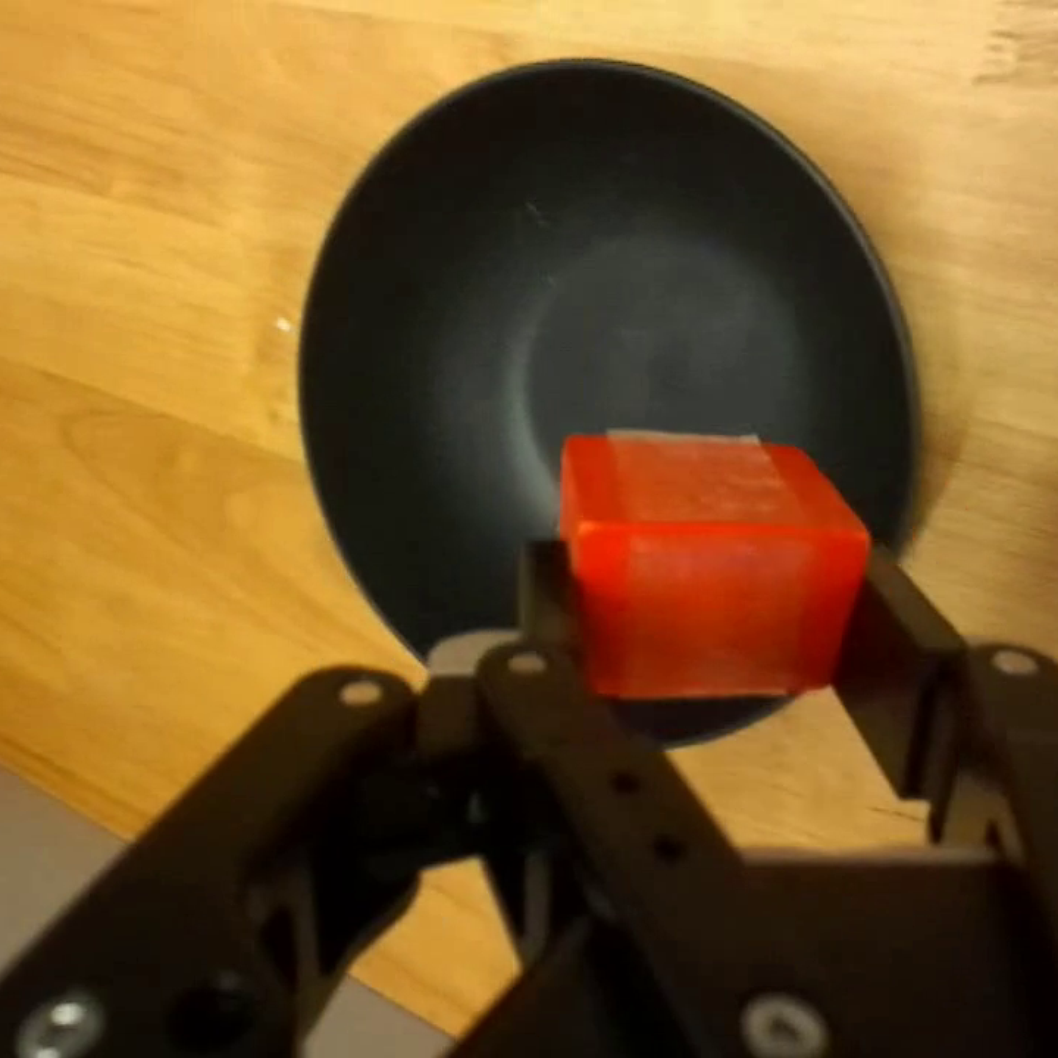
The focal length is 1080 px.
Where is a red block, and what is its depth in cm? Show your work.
Position in the image: (717, 594)
Endpoints: (569, 567), (866, 567)
Span in the image = 866 - 569 = 297 px
True span ≈ 4.2 cm
Distance = focal length · true span / span in the image = 1080 · 4.2 / 297 = 15.3 cm
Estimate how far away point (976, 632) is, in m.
0.290
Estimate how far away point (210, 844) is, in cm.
9.3
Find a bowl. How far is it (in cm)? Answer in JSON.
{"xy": [637, 324], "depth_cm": 30.9}
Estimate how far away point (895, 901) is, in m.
0.091
